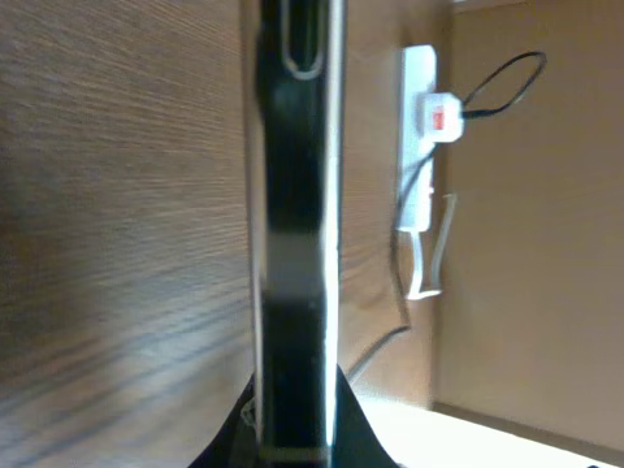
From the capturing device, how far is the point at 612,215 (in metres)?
0.72

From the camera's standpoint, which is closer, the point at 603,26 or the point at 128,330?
the point at 128,330

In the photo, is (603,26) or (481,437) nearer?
(603,26)

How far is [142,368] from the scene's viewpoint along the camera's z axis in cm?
15.0

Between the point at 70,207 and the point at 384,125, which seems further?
the point at 384,125

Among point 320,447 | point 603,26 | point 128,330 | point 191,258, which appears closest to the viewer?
point 320,447

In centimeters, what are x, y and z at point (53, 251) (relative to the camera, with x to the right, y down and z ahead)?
(-7.4, 0.5, 11.9)

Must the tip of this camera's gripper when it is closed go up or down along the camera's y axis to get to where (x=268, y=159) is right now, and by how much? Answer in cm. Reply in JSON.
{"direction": "up", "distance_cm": 4.3}

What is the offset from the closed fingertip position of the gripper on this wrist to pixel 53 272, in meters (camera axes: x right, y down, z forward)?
(-0.072, -0.023, 0.024)

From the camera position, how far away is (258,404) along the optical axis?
6.1 cm

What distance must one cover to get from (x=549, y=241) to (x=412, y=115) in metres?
0.46

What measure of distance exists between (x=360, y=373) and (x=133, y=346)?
10.87 inches

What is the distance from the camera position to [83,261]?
12.8 cm

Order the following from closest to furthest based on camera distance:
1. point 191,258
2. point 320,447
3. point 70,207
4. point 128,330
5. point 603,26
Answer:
1. point 320,447
2. point 70,207
3. point 128,330
4. point 191,258
5. point 603,26

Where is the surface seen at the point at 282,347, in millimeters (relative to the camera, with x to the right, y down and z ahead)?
(-4, 16, 59)

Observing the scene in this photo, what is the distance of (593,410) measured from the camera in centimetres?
75.2

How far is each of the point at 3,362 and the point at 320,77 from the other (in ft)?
0.37

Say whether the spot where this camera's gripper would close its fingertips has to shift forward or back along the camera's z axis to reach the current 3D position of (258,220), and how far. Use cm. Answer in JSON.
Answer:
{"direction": "back", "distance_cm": 4.0}

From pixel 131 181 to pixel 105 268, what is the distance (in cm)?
3.1

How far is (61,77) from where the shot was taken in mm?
119

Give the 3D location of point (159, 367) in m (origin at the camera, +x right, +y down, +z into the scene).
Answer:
(-0.058, 0.050, 0.158)

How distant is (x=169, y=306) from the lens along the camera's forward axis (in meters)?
0.16

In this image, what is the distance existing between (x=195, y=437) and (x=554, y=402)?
811 mm

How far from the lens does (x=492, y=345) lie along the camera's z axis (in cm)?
81.6

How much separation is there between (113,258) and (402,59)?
0.42 m

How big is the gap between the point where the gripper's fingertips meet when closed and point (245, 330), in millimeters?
119

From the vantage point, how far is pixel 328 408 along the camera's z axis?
6.1 centimetres
